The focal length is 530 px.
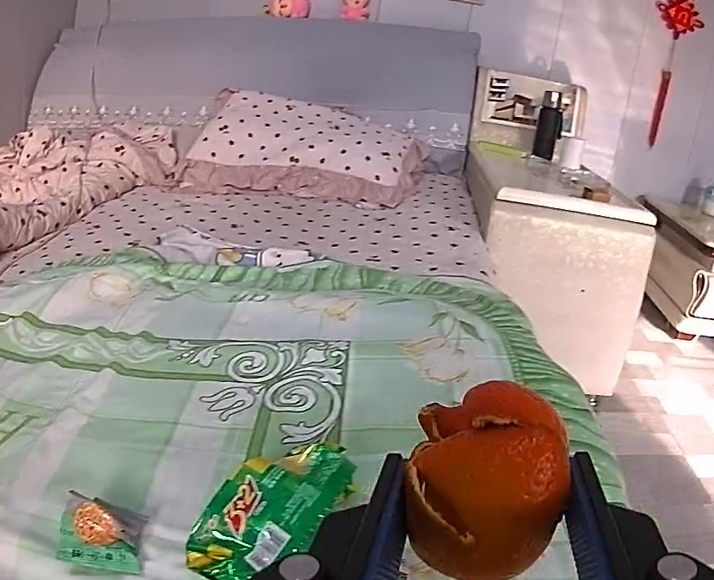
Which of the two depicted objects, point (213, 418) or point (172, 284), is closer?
point (213, 418)

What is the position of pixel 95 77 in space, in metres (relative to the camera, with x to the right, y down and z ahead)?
(-1.211, -0.931, 2.007)

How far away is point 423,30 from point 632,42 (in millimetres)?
965

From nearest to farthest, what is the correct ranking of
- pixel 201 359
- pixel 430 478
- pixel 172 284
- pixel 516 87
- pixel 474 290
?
pixel 430 478
pixel 201 359
pixel 172 284
pixel 474 290
pixel 516 87

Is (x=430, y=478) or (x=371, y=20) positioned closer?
(x=430, y=478)

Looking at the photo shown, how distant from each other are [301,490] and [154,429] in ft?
0.820

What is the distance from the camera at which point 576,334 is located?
1.342 metres

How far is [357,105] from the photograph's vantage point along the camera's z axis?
192.5 cm

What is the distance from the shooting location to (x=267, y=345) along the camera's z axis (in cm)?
72.6

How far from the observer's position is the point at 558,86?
2.029 metres

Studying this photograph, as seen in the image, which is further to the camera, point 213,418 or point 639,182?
point 639,182

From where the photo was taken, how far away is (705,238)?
1.734 m

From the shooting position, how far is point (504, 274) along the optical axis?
1304 mm

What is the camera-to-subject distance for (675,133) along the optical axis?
2139 millimetres

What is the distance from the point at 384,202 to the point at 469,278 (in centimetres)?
56.9

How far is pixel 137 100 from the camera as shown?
6.502ft

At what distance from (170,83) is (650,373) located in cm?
217.0

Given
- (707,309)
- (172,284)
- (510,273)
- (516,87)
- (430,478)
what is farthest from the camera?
(516,87)

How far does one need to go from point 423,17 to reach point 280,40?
625 mm

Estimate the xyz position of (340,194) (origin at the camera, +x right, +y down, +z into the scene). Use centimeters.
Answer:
(-5.8, -29.2, 162.7)

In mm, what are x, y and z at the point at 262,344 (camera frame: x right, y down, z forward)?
(-133, 73, 727)

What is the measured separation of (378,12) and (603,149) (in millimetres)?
1216

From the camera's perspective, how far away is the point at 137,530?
16.50 inches
